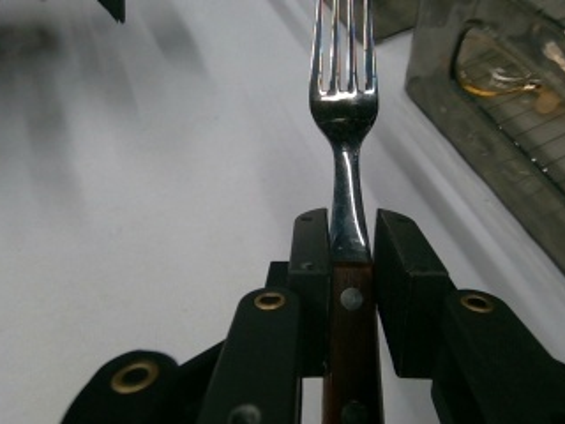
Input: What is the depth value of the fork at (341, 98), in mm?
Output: approx. 116 mm
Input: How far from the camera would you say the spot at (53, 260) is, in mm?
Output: approx. 184 mm
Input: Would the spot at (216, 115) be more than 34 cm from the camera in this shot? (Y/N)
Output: N
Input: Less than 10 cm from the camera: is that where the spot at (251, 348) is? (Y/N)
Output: Y
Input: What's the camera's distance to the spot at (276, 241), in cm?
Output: approx. 17.2 cm
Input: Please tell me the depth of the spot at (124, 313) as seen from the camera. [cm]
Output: approx. 16.6 cm
